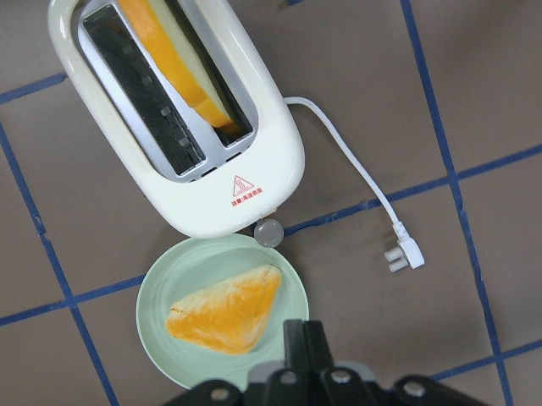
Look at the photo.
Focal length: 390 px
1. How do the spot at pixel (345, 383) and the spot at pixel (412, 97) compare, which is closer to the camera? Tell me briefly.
the spot at pixel (345, 383)
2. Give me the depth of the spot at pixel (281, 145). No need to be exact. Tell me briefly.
Roughly 29 centimetres from the viewpoint.
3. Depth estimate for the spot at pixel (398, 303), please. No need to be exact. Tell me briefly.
Depth: 48 centimetres.
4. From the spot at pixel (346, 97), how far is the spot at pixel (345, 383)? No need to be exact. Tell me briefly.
approx 38 centimetres
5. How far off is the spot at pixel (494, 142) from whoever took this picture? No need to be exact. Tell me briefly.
Looks like 45 centimetres.
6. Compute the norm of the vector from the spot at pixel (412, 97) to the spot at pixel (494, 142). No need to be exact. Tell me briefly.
I'd say 11 centimetres.
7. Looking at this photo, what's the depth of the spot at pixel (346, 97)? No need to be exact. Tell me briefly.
Somewhere near 44 centimetres.
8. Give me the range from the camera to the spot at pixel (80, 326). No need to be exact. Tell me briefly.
About 48 centimetres.
